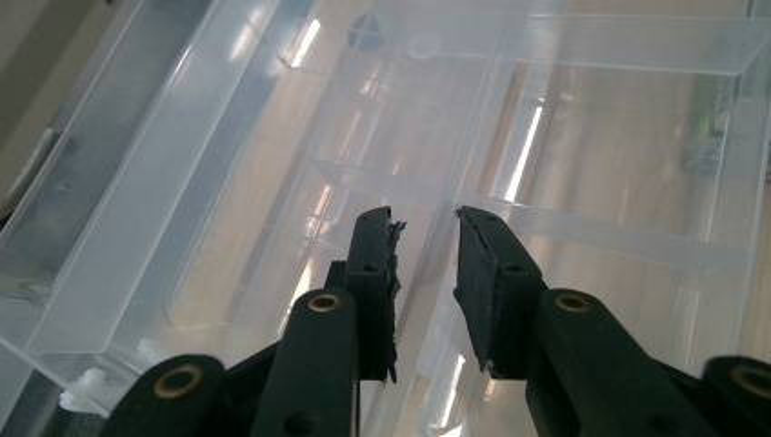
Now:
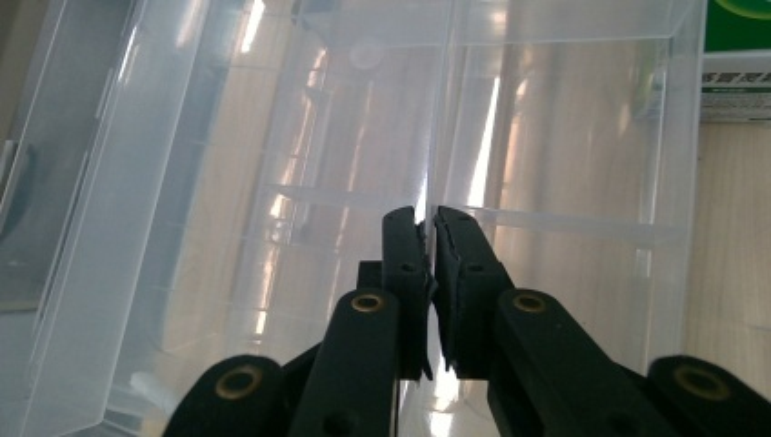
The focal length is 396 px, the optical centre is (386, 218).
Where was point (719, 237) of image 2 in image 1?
out of view
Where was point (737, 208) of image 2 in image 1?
out of view
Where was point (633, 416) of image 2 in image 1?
on the gripper
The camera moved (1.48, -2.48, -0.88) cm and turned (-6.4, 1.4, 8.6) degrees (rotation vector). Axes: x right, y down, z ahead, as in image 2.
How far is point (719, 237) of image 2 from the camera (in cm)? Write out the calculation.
Same point in image 1: out of view, so can't triangulate
Depth by eye ≈ 23.7 cm
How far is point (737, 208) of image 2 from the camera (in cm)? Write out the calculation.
Same point in image 1: out of view, so can't triangulate
Depth by eye ≈ 23.7 cm
